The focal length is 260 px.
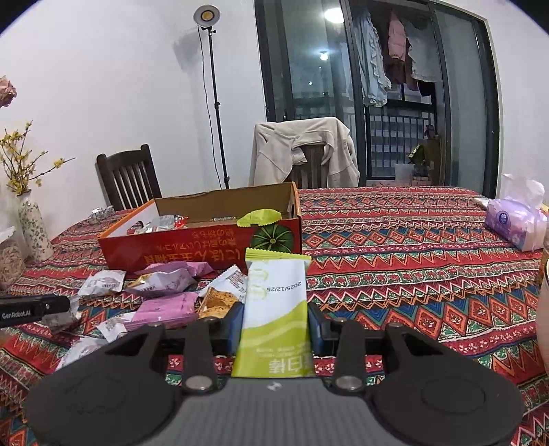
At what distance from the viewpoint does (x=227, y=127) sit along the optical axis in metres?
1.753

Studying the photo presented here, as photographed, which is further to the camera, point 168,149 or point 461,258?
point 168,149

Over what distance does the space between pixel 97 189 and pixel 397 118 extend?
3.945 m

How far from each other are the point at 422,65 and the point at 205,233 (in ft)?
10.565

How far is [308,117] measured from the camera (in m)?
1.894

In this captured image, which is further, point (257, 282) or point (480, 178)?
point (480, 178)

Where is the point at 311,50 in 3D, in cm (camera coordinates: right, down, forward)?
(29.8, -163.1, 162.3)

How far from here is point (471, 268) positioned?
0.287m

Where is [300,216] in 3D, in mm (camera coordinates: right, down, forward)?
(32, -40, 326)

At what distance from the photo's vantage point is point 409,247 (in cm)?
36.6

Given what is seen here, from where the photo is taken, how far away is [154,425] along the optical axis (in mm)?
38

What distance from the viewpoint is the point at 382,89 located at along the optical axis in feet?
6.699

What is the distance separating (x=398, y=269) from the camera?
0.316 meters

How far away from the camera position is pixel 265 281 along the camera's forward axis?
0.450 feet

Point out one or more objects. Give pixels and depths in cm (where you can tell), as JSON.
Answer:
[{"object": "tissue pack", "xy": [515, 223]}, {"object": "green-and-white packet", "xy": [276, 309], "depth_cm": 12.2}]

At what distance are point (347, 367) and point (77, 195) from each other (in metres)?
1.038

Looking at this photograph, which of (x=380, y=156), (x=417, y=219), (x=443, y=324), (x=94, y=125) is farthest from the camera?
(x=380, y=156)

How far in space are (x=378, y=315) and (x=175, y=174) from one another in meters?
1.619
